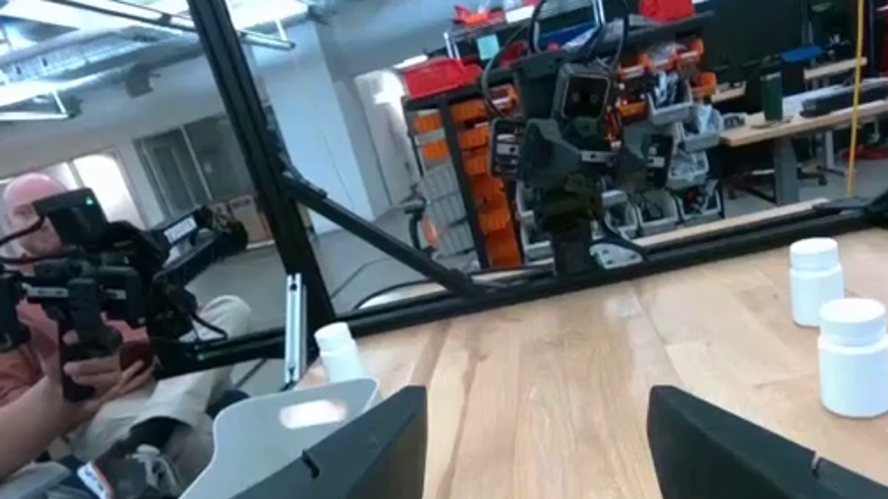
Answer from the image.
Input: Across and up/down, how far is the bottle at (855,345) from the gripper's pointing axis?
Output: The gripper should go 223 millimeters right and 90 millimeters down.
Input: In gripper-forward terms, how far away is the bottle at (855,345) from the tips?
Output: Estimated 229 millimeters.
